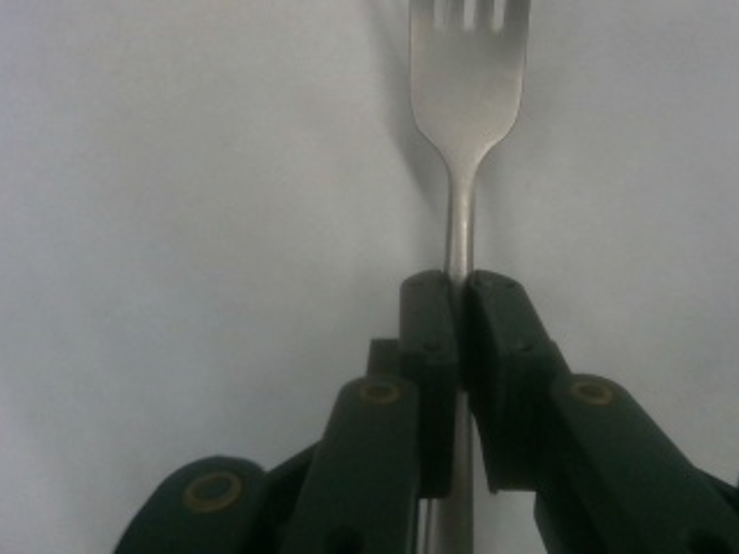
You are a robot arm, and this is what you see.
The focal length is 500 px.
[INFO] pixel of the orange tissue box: not in the image
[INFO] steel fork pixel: (467, 79)
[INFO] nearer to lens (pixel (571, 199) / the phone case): phone case not visible
